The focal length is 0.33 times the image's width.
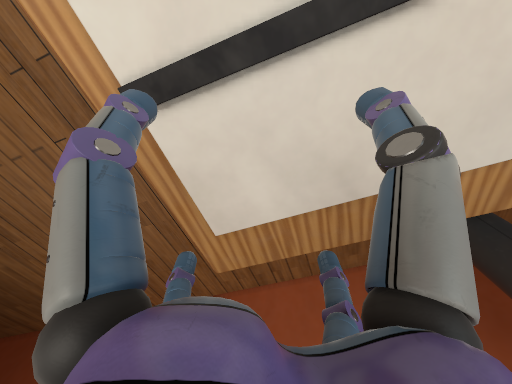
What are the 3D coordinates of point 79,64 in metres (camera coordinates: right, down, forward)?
(-0.267, -0.193, 0.285)

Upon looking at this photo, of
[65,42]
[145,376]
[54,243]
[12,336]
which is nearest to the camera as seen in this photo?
[145,376]

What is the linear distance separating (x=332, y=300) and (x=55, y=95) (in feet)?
5.129

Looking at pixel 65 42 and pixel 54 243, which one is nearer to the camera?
pixel 54 243

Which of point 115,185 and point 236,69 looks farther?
point 236,69

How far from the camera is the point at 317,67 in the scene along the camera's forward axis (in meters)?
0.281

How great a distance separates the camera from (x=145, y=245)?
64.34 inches

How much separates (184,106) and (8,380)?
3.743 meters

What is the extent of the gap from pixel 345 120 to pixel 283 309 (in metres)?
1.806

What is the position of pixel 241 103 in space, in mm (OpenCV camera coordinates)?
(-24, -144, 306)

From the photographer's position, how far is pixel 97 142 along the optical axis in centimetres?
7.1

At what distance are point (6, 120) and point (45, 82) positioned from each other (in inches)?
15.22

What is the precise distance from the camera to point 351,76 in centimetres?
28.7

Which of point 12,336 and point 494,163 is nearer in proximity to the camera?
point 494,163

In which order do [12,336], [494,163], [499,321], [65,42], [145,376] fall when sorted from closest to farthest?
[145,376], [65,42], [494,163], [499,321], [12,336]

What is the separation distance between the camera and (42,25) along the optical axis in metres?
0.262

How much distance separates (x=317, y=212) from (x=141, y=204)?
1.389m

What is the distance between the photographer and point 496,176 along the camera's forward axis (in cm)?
38.5

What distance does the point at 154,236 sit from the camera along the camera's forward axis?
1578 millimetres

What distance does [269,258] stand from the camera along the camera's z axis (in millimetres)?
518

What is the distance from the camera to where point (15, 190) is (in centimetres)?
134.0

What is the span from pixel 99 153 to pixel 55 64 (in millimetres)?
1438

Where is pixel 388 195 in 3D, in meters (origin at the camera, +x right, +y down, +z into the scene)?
(0.046, 0.001, 0.065)
